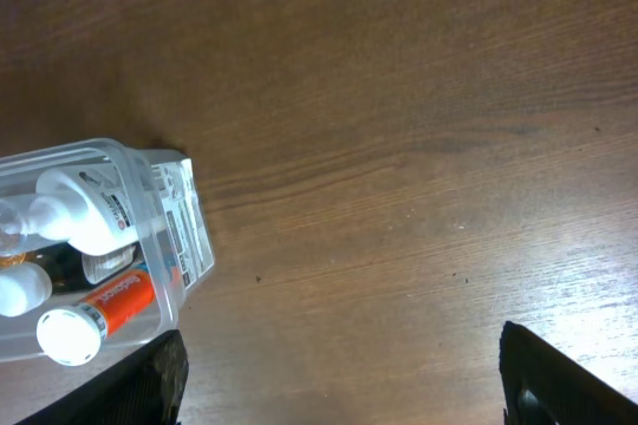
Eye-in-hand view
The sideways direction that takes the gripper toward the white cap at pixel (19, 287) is left.
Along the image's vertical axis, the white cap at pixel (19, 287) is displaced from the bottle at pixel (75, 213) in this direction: down.
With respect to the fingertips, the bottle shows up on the left side of the frame.
